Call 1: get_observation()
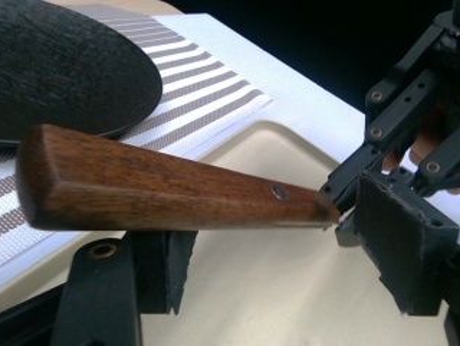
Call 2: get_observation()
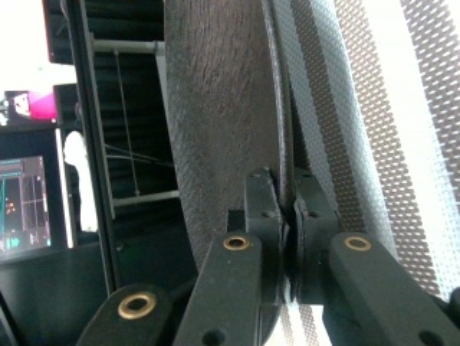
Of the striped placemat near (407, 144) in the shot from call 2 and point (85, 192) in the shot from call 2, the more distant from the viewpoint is point (85, 192) in the shot from call 2.
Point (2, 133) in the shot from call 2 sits 1321 mm from the camera.
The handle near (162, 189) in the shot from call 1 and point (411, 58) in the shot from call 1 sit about 155 mm from each other.
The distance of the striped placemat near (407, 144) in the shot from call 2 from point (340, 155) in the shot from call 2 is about 29 mm.
